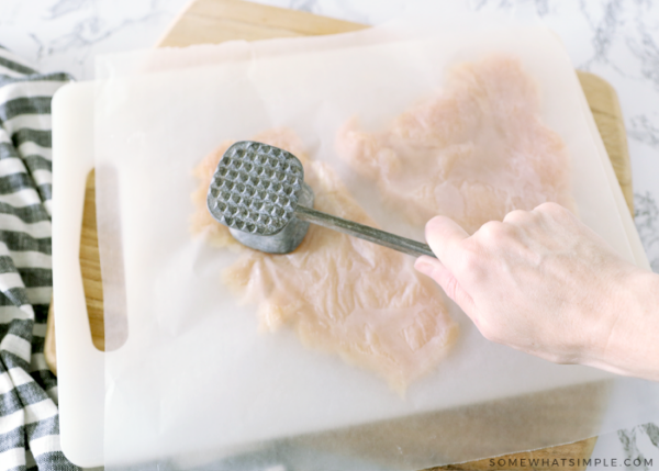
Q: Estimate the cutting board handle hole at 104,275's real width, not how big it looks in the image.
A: 1.0 inches
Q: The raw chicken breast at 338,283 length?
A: 7.5 inches
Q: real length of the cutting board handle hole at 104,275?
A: 4.5 inches
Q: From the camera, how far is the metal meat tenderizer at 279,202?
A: 15.9 inches
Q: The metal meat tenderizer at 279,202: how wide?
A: 2.2 inches
